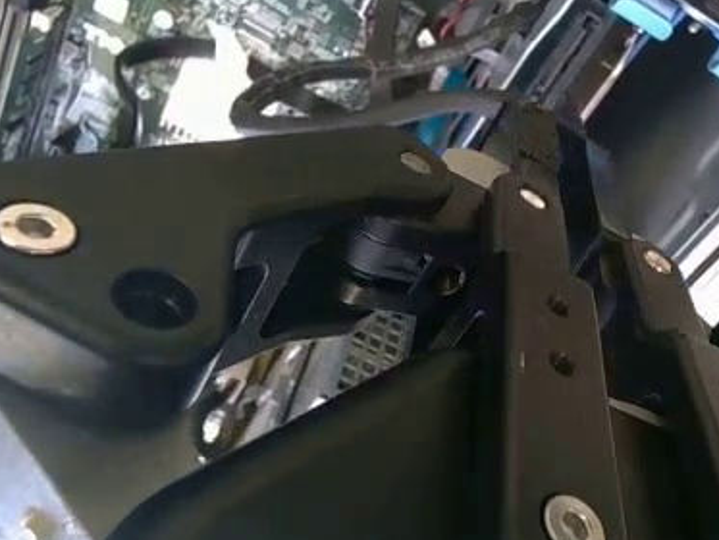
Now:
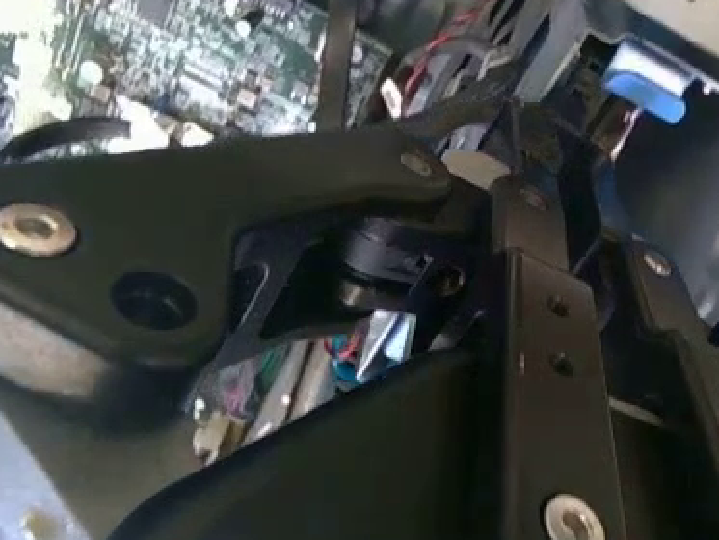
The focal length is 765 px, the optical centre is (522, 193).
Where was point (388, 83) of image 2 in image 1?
[424, 33]
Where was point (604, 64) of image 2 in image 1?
out of view
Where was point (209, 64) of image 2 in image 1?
[264, 18]
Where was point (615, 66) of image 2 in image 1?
out of view
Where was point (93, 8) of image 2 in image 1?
out of view
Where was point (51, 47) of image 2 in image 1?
out of view
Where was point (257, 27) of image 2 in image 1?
out of view
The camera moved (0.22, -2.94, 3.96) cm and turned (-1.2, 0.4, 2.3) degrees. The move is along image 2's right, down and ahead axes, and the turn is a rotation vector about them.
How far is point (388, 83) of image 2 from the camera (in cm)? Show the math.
In image 1: (424, 33)
Lens distortion: small
Corrected for the turn = (424, 33) rotated by (1.2, -0.4, -2.3) degrees = (411, 20)
Parallax in y = 20 - 83 = -63 px
Pixels from centre = 20 - 193 = -173 px
Depth = (focal length · move down - pixels from centre · move ahead) / parallax = (765 · (-2.94) - (-173) · 3.96) / (-63) = (-2249.1 - (-685.08)) / (-63) = -1564.02 / (-63) = 24.8 cm
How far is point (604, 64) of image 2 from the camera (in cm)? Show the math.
In image 1: out of view, so can't triangulate
Depth ≈ 15.1 cm
